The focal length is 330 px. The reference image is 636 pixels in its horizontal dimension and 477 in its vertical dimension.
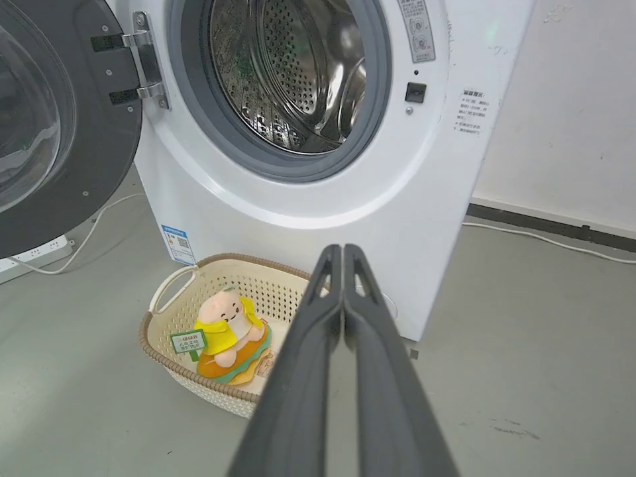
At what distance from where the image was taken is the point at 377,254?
53.4 centimetres

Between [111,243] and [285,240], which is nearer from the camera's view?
[285,240]

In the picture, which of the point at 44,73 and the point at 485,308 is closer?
the point at 44,73

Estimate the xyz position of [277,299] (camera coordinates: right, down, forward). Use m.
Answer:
(-0.081, 0.121, 0.664)

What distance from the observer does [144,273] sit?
83.8cm

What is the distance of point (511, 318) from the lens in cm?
71.5

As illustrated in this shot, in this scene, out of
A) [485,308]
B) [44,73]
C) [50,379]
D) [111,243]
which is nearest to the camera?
[44,73]

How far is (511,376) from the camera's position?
60.9 centimetres

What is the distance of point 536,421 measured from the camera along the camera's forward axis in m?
0.542

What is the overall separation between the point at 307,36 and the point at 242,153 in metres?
0.381

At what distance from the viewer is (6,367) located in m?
0.641

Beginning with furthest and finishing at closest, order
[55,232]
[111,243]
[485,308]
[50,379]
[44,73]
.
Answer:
[111,243] > [485,308] > [50,379] > [55,232] > [44,73]

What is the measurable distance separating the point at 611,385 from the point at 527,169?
0.553 m

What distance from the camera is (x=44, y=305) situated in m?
0.761

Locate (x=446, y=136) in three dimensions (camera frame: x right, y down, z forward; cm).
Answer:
(15.3, -12.3, 38.1)

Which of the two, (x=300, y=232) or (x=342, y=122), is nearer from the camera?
(x=300, y=232)

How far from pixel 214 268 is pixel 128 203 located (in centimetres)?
64.4

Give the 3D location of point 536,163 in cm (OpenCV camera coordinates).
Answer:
(59.3, -20.3, 84.6)

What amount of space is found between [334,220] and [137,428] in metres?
0.476

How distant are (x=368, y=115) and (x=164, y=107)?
35.7 centimetres

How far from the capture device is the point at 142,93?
515 millimetres

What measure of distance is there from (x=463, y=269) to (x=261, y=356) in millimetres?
558

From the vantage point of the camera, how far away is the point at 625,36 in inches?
24.59
